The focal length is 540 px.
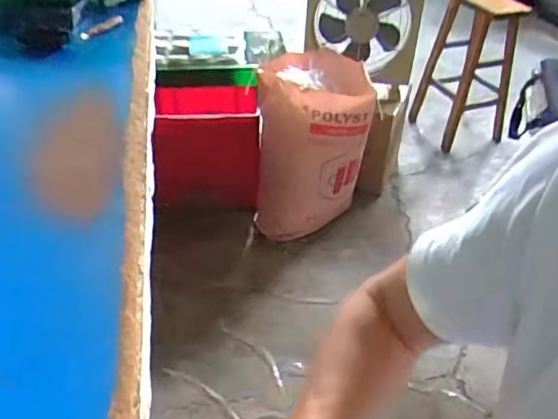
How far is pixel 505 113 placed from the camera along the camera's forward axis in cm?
206.0

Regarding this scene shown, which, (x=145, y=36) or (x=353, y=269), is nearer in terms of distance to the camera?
(x=145, y=36)

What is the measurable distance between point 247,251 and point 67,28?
2.518ft

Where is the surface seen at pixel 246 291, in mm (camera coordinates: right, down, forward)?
(-95, 239, 1566)

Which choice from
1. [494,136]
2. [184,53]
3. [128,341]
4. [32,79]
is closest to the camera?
[128,341]

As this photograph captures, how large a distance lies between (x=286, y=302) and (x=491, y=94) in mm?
1158

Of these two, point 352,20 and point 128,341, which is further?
point 352,20

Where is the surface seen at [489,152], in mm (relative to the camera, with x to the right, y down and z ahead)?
(814, -221, 2083)

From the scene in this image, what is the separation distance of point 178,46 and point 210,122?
0.36 meters

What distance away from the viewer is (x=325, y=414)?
396mm

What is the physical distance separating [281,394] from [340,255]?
1.809 feet

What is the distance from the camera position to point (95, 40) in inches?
45.65

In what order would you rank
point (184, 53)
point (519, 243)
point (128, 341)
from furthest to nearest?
1. point (184, 53)
2. point (128, 341)
3. point (519, 243)

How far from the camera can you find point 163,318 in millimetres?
1435

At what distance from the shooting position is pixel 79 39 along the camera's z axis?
3.981 ft

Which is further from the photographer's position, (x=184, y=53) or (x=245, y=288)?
(x=184, y=53)

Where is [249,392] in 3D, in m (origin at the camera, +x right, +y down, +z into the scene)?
(-0.070, 0.430, 1.265)

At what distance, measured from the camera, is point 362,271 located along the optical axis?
1697mm

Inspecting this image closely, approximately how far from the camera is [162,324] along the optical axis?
1418 millimetres

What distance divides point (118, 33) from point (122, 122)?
0.20 metres

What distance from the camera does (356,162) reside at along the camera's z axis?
150.3 centimetres

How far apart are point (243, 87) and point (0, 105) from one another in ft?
2.38

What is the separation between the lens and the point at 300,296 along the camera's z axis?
1.49 metres
